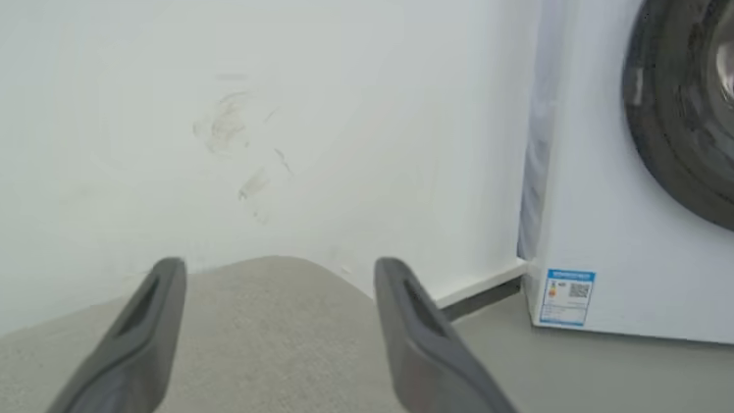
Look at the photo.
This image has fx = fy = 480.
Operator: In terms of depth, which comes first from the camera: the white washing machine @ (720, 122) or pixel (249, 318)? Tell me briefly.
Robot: Pixel (249, 318) sits closer.
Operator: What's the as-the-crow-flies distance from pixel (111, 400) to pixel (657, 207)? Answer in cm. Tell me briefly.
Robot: Just about 75 centimetres.
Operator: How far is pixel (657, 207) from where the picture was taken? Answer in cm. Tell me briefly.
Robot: The camera is 69 centimetres from pixel (657, 207).
